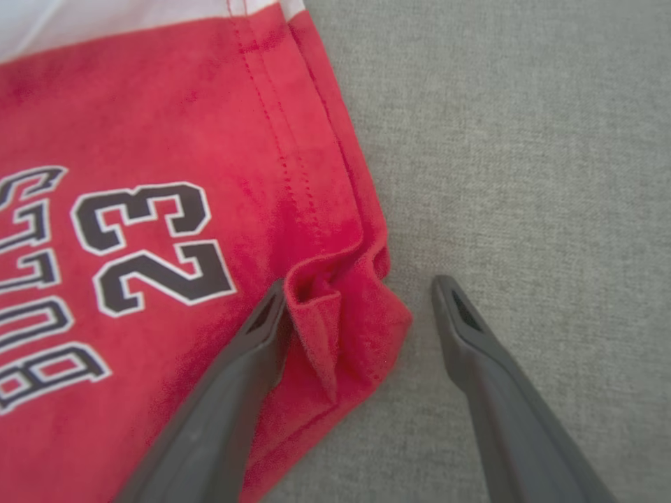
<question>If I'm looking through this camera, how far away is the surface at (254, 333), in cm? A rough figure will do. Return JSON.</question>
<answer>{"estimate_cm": 8}</answer>
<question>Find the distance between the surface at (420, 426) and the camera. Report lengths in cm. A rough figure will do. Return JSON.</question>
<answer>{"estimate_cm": 9}</answer>
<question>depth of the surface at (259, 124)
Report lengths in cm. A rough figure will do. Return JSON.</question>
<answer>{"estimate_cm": 12}</answer>
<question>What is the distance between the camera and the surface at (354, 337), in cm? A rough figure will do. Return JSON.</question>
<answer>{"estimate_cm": 9}</answer>
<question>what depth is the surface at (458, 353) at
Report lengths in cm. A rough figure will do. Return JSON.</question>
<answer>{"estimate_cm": 8}</answer>
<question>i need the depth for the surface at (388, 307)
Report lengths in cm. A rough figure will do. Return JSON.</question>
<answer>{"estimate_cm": 9}</answer>
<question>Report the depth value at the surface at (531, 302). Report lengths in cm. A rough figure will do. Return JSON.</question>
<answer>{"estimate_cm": 9}</answer>
